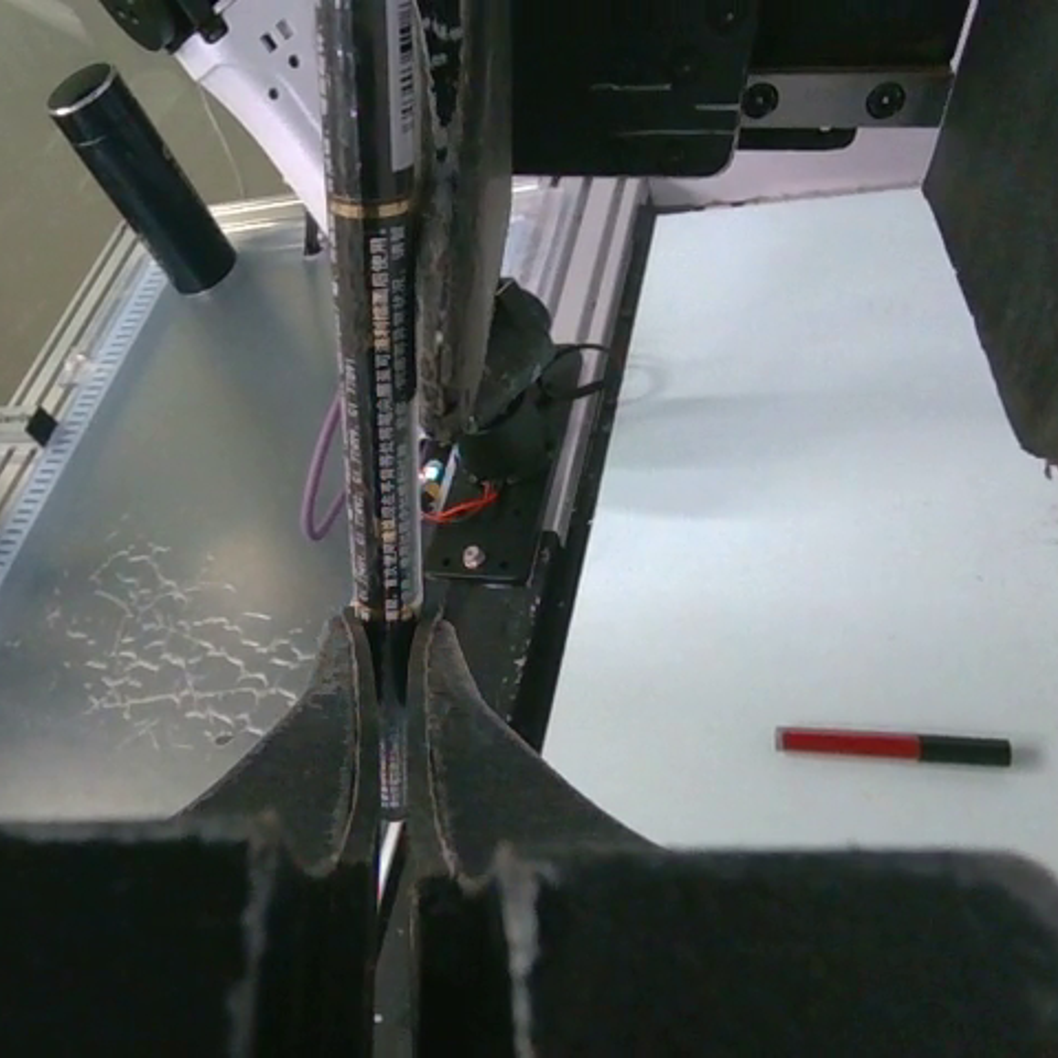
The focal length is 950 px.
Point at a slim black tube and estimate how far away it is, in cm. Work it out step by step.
Location: (98, 111)
Opposite edges: (70, 76), (217, 283)
Apparent size = √((217 − 70)² + (283 − 76)²) = 254 px
Physical size ≈ 21.3 cm
Depth = focal length × physical size ÷ apparent size = 950 × 21.3 ÷ 254 = 79.7 cm
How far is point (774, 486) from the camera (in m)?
0.573
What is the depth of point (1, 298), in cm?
169.4
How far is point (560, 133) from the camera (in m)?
0.163
